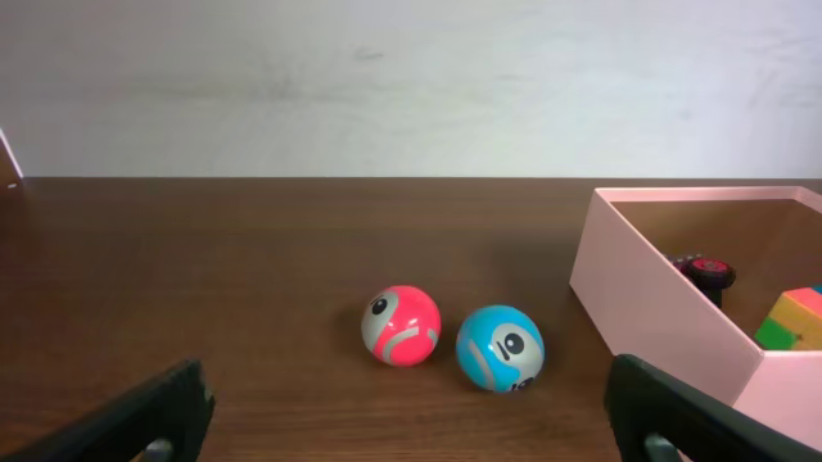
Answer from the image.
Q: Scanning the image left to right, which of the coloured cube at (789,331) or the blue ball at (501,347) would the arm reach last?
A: The coloured cube.
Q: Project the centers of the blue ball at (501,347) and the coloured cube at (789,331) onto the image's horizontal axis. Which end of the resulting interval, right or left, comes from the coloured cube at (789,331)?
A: Right.
